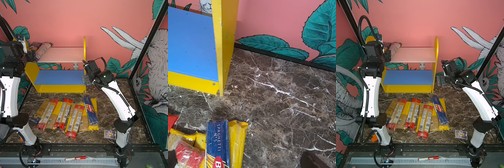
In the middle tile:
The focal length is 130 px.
From where this photo was taken, how far away is the blue Barilla at pixel (218, 154)?
(a) 6.4 inches
(b) 13.5 inches

b

How far away from the viewer does the surface at (192, 39) sit?
(a) 25.1 inches
(b) 44.4 inches
(c) 8.0 inches
(d) 14.2 inches

d

Determine whether the surface at (187, 52) or the surface at (281, 165) is closer to the camera.
(a) the surface at (187, 52)
(b) the surface at (281, 165)

a

Does the camera see the surface at (282, 51) from a shorter distance than the surface at (294, 128)?
(a) No
(b) Yes

a

In three-dimensional space, how far apart are the blue Barilla at pixel (218, 154) and the surface at (281, 165)?
(a) 5.6 inches
(b) 14.1 inches
(c) 8.9 inches
(d) 22.4 inches

c

The surface at (181, 94) is how far from the camera?
(a) 7.7 inches
(b) 17.2 inches
(c) 11.5 inches

b

Find the distance between the surface at (283, 44) and the camera.
(a) 93.2 inches
(b) 22.4 inches
(c) 190.1 inches
(d) 45.7 inches

b

